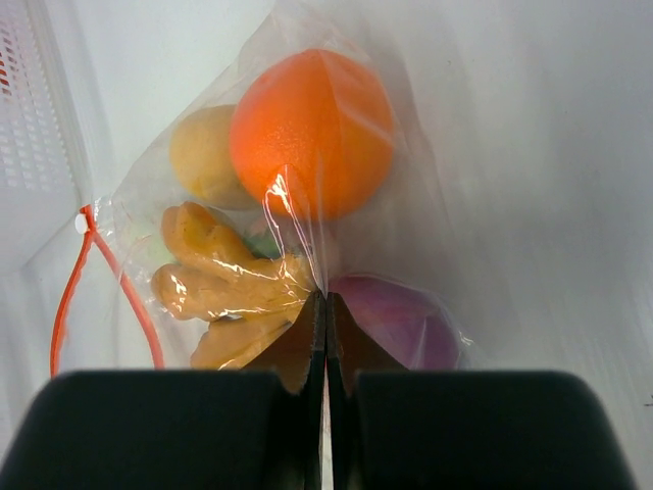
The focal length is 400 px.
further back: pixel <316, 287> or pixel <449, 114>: pixel <449, 114>
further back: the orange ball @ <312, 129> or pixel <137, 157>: pixel <137, 157>
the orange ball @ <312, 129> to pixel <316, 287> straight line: 0.06 meters
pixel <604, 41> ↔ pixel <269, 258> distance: 0.16 meters
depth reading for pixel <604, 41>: 0.16 meters
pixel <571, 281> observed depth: 0.17 meters
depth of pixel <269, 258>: 0.17 meters
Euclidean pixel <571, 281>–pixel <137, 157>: 0.33 meters
